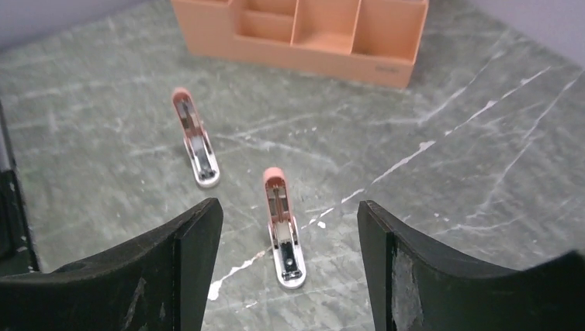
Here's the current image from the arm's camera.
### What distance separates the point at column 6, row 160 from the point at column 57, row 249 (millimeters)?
152 millimeters

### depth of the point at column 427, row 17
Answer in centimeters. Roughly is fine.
54 centimeters

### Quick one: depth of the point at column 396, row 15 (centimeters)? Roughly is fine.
43 centimeters

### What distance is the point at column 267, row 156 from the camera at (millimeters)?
400 millimeters

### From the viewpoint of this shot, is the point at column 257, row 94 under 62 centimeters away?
yes

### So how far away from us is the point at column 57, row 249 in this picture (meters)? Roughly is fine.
0.35 meters

